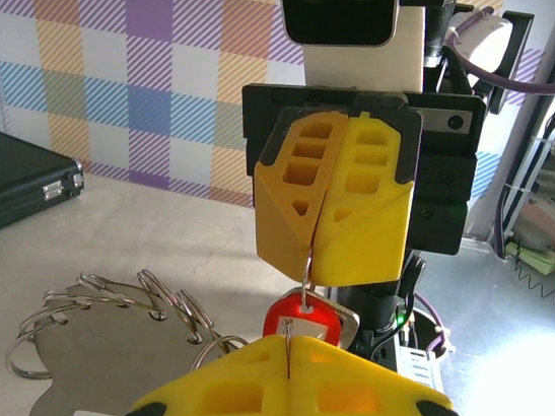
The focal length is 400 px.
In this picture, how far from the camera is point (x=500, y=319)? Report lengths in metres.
Around 0.548 m.
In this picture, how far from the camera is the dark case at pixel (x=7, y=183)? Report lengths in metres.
Around 0.566 m.
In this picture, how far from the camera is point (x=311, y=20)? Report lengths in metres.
Around 0.148 m.
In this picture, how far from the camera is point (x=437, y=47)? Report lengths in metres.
Around 0.214 m.
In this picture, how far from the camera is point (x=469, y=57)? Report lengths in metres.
Around 0.367 m.
